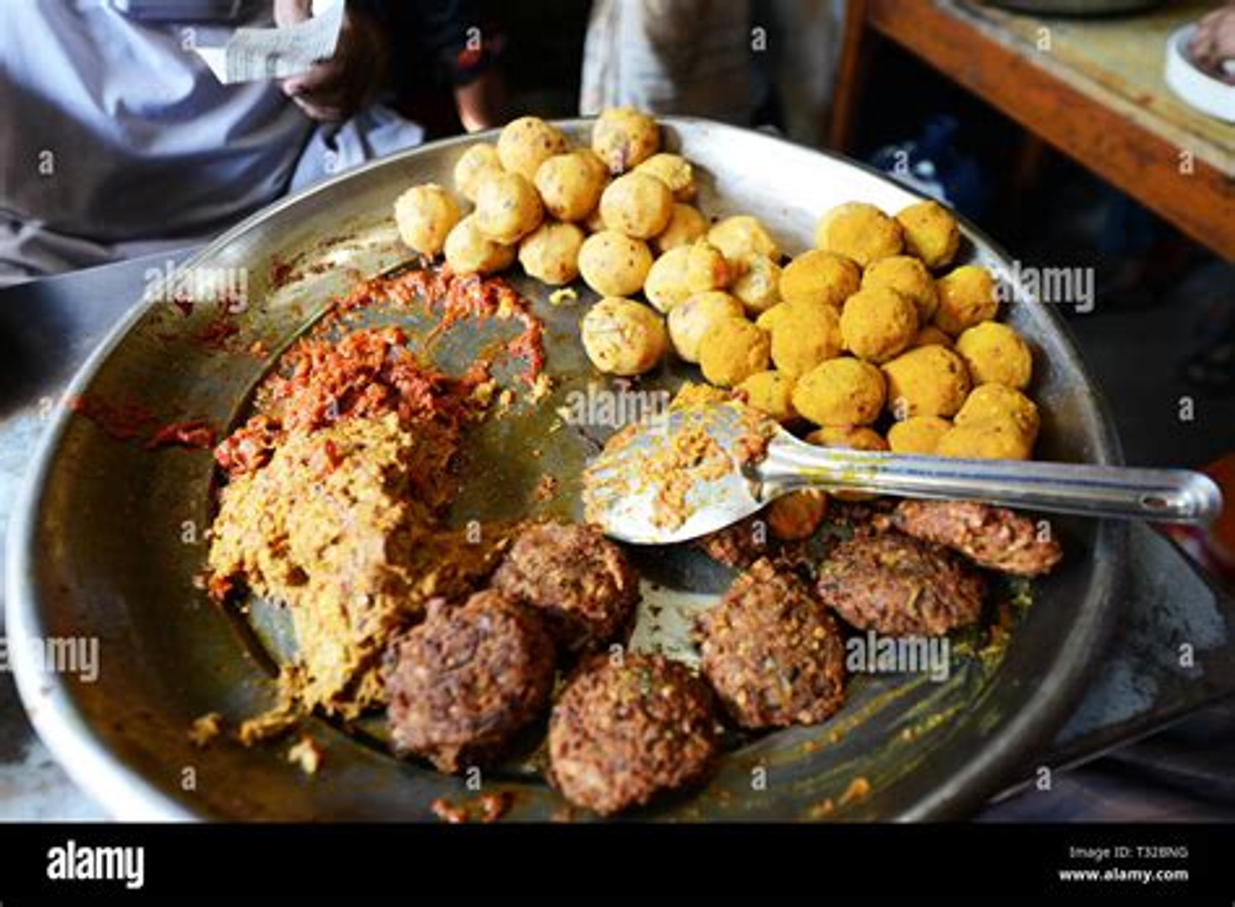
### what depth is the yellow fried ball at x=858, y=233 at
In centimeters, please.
66.8 centimeters

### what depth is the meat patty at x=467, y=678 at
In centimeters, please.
54.0 centimeters

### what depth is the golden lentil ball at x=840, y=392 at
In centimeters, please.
61.8 centimeters

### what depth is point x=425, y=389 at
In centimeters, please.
66.1 centimeters

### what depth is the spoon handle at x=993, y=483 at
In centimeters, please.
54.7 centimeters

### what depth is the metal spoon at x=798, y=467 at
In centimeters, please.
58.8 centimeters

